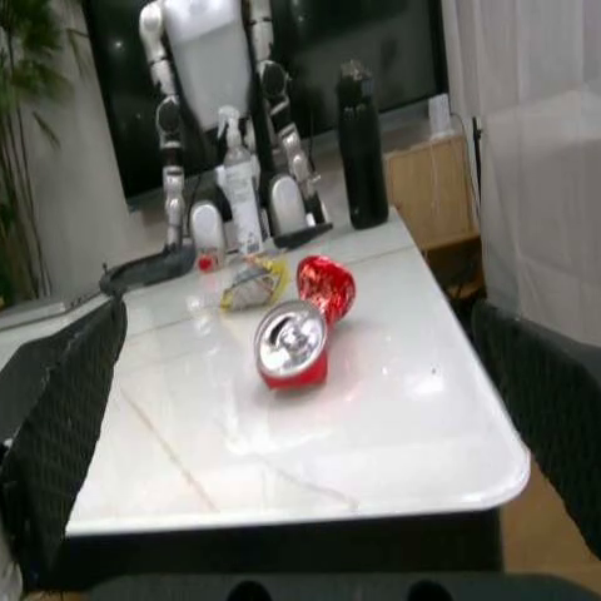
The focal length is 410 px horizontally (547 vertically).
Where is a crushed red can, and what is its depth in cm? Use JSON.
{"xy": [298, 333], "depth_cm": 29.0}
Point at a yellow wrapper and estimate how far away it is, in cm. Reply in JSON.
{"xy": [251, 283], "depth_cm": 47.8}
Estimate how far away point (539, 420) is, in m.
0.095
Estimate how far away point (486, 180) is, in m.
1.803
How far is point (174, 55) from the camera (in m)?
1.082
